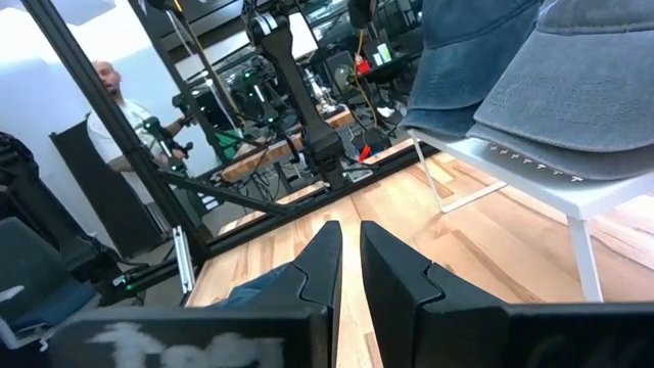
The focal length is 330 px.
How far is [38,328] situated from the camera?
6.577 feet

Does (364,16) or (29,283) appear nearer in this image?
(364,16)

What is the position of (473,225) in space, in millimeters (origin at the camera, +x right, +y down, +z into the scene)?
(214, 61, 481)

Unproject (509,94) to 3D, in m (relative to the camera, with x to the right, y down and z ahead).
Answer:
(0.130, -0.063, 0.234)

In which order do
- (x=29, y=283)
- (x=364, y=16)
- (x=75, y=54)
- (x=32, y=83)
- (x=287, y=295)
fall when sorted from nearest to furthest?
(x=287, y=295) < (x=364, y=16) < (x=75, y=54) < (x=29, y=283) < (x=32, y=83)

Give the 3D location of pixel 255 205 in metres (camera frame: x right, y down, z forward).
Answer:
(-0.168, 0.053, 0.794)

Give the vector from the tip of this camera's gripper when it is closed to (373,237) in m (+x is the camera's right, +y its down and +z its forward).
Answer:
(0.003, -0.003, -0.016)

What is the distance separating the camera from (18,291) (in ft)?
6.88

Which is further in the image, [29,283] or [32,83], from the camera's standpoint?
[32,83]

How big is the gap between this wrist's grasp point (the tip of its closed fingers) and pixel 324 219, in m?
0.61

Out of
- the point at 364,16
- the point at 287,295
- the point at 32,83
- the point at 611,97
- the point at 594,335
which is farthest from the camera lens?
the point at 32,83

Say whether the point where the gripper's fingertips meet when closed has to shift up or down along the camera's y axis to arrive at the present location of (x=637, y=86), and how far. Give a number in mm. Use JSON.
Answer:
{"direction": "up", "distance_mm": 71}

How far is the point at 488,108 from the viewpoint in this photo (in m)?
0.25

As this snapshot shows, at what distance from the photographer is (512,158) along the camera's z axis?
0.866 ft

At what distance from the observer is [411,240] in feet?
1.69

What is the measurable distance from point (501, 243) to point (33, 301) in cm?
280.2

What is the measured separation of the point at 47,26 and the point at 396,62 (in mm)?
3708

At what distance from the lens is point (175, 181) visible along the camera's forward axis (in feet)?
2.43

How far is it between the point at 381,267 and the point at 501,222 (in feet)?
1.46

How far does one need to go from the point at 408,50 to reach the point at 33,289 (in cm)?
414.4

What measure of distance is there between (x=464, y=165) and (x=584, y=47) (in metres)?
0.47

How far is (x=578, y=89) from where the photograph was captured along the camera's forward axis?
196 mm

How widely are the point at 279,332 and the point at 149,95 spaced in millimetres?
3582

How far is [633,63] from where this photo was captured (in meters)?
0.18

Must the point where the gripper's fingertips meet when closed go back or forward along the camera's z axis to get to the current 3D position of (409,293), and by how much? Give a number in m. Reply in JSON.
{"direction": "back", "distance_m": 0.044}

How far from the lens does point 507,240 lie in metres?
0.42

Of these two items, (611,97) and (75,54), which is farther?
(75,54)
